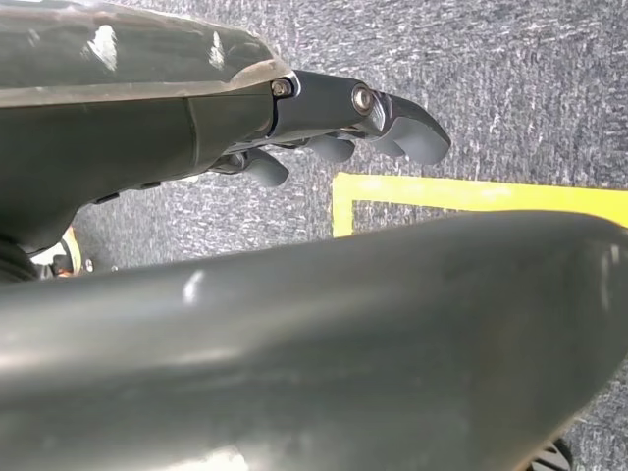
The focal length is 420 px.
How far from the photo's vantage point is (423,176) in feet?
2.206

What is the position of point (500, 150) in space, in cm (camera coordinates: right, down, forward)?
(26.7, -12.1, 59.3)

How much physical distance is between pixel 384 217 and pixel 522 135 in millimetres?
257

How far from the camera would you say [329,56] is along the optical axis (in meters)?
0.739

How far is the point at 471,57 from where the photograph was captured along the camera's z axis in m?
0.590

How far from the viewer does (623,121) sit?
0.495m

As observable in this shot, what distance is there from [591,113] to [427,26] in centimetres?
26.2

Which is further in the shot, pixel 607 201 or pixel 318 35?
pixel 318 35

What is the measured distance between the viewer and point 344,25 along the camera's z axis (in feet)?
2.310

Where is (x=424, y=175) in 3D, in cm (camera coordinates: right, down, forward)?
(17.7, -9.6, 67.0)

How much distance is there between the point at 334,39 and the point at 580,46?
37.9 cm

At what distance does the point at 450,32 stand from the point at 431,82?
2.84 inches

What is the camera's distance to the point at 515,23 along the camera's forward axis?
548 mm

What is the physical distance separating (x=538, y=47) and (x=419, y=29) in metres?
0.176

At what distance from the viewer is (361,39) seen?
27.23 inches

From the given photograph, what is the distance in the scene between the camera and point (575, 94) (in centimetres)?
52.0

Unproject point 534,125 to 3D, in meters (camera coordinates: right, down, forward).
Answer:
(0.298, -0.149, 0.558)

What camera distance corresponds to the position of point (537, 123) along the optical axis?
55.5 cm

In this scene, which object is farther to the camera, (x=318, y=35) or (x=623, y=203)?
(x=318, y=35)

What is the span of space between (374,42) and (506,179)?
11.98 inches
